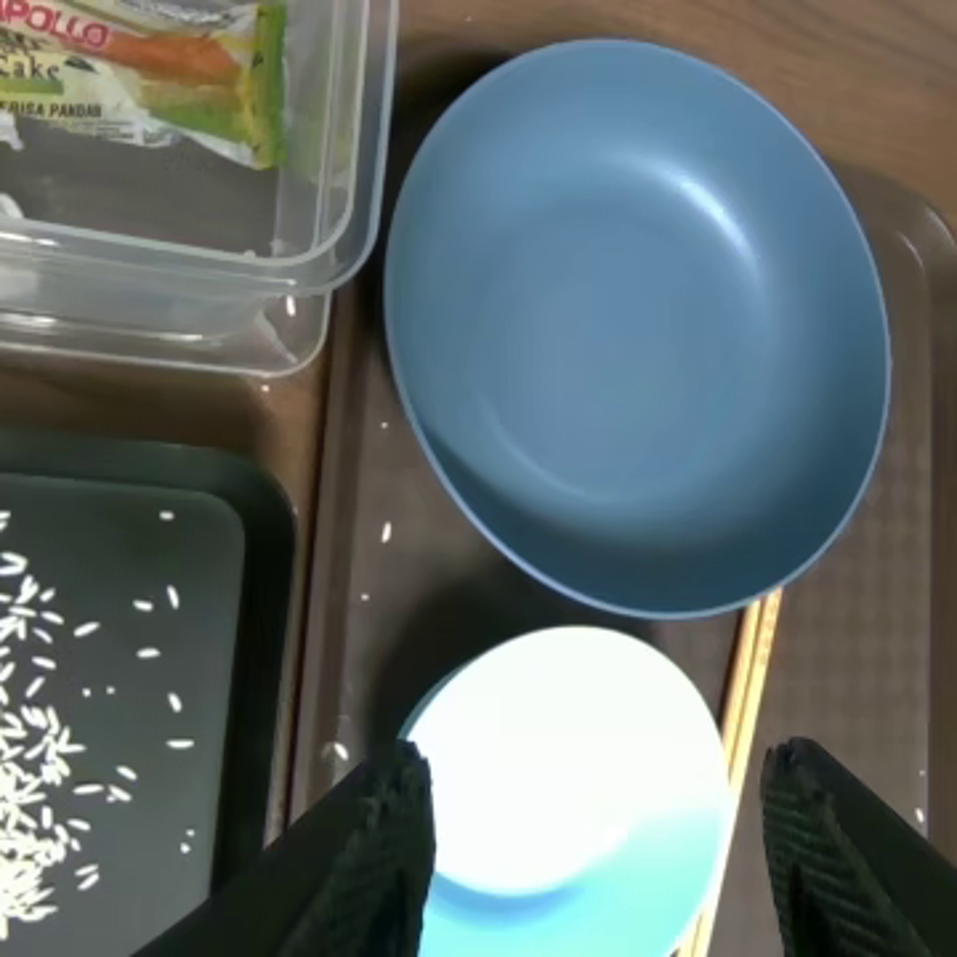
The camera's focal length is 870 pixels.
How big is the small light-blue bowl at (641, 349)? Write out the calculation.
Physical span ≈ 20.2 cm
Edge pixels: (506, 64), (768, 587)
Span in pixels = √((768 - 506)² + (587 - 64)²) = 585 px
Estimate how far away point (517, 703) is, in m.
0.302
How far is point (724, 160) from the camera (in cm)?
34.0
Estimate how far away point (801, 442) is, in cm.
35.1
